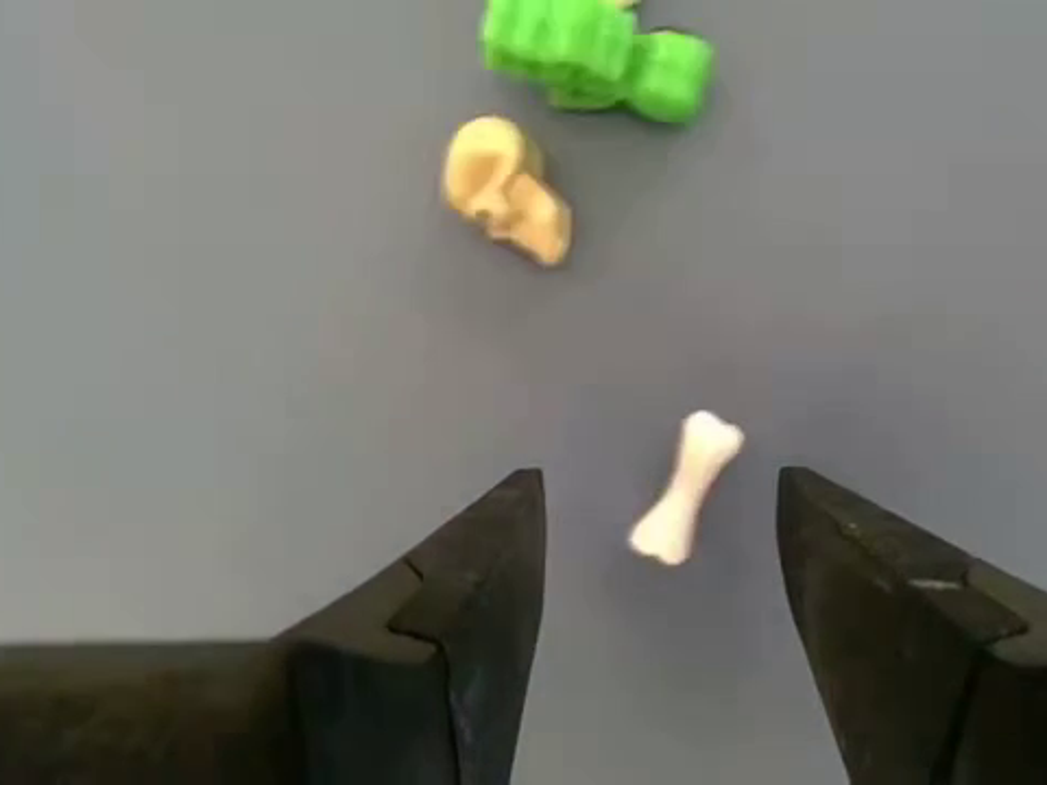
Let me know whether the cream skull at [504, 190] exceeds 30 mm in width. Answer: Nope.
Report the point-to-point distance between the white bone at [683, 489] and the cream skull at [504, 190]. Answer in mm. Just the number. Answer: 55
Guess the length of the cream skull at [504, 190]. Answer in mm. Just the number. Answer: 23
